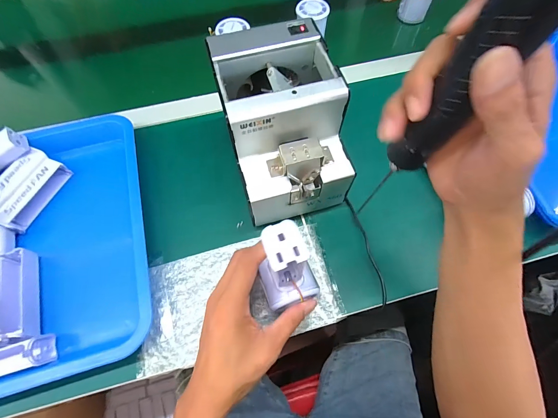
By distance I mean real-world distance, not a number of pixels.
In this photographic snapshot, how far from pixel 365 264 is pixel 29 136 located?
1.609ft

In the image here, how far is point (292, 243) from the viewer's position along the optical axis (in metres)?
0.202

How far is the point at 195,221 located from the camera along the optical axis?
0.397m

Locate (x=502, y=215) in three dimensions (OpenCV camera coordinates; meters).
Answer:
(0.164, 0.005, 0.210)

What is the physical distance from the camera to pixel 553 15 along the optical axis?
0.130 m

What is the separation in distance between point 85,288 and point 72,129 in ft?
0.745

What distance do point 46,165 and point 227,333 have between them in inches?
13.85

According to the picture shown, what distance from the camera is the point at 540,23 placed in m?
0.133

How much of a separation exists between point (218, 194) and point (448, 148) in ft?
0.972

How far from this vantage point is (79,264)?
0.373 metres

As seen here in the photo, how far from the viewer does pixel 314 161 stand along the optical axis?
30.2 cm

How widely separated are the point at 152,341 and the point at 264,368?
13.9cm

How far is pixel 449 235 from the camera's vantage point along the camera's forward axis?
0.252 metres

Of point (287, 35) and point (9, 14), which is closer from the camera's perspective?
point (287, 35)

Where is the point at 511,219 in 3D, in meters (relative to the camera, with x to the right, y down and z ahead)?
(0.171, 0.008, 0.210)

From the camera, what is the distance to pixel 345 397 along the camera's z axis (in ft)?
1.566

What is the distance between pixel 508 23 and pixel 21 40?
3.740 feet

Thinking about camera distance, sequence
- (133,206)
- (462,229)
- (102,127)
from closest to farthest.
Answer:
(462,229)
(133,206)
(102,127)

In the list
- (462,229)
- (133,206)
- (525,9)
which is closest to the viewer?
(525,9)

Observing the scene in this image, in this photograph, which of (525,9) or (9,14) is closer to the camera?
(525,9)

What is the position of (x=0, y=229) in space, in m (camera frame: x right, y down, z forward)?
(-0.340, 0.025, 0.348)

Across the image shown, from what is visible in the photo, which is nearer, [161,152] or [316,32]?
[316,32]

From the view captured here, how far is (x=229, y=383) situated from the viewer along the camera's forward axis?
0.244 m
